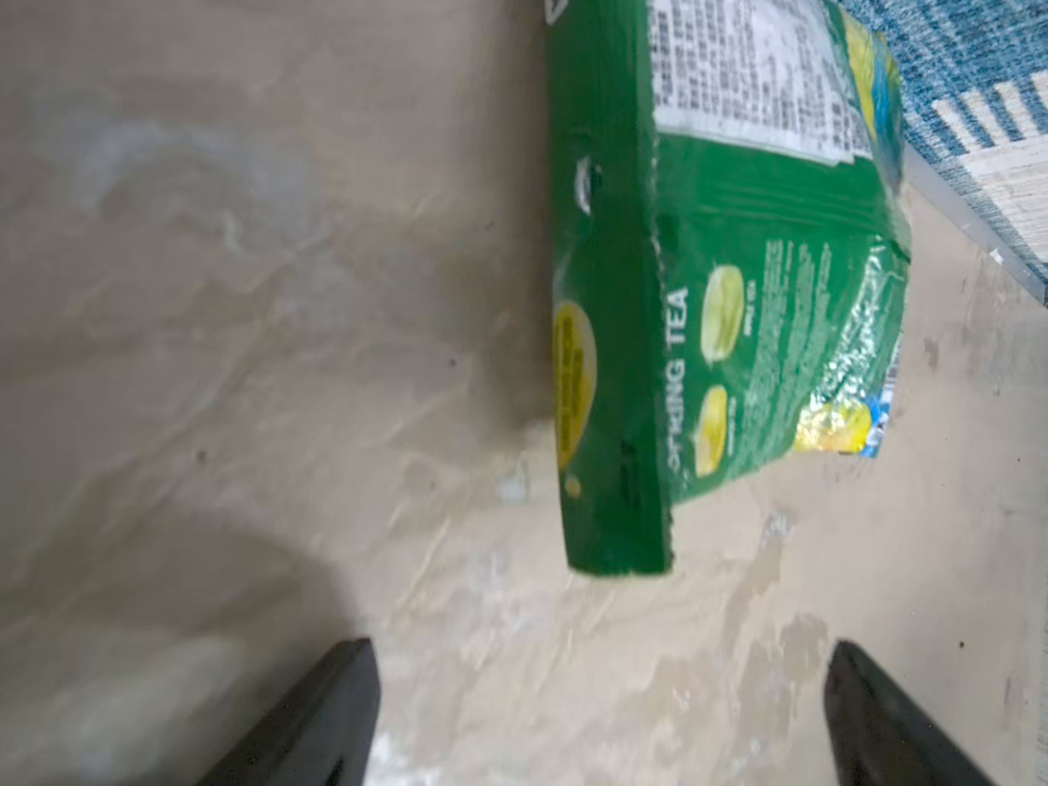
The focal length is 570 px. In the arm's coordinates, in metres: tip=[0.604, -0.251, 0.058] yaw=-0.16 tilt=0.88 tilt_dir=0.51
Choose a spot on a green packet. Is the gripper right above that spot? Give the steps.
Green packet: at (724, 90)
Spot straight below the gripper: (485, 617)
Offset right in the image ≈ 0.032 m
Offset up in the image ≈ 0.098 m
Image right, in the arm's axes = (cos(yaw), sin(yaw)) = (cos(-0.16), sin(-0.16)) = (0.987, -0.159)
Image up, in the arm's axes = (-sin(yaw), cos(yaw)) = (0.159, 0.987)
Move = offset right × image right + offset up × image up = 0.032 × (0.987, -0.159) + 0.098 × (0.159, 0.987) = (0.047, 0.092) m
Goal = tip + move = (0.604, -0.251) + (0.047, 0.092) = (0.651, -0.159) m
Distance to move = √(0.047² + 0.092²) = 0.103 m
Lined up (within 0.02 m)? 0.103 ≥ 0.02, so no
